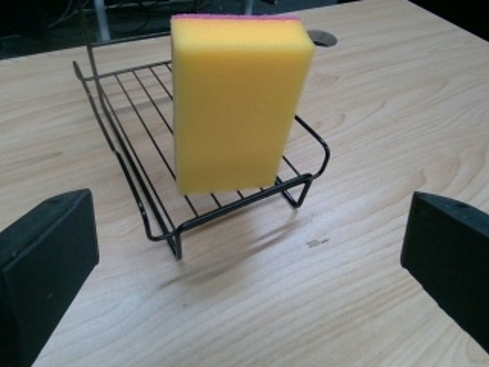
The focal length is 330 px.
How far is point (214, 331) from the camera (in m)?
0.21
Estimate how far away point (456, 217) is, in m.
0.07
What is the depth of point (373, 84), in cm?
40.5
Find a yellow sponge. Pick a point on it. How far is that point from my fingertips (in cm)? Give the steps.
Where the fingertips would meet: at (243, 205), depth ≈ 11.4 cm
Yellow sponge: at (240, 55), depth ≈ 15.8 cm
Ahead = object depth - fingertip depth = 15.8 - 11.4 = 4.4 cm
Right of the fingertips ≈ 0.2 cm
Down from the fingertips ≈ -6.8 cm
Straight-line distance = sqrt(ahead^2 + right^2 + down^2) = sqrt(4.4^2 + 0.2^2 + (-6.8)^2) = 8.1 cm
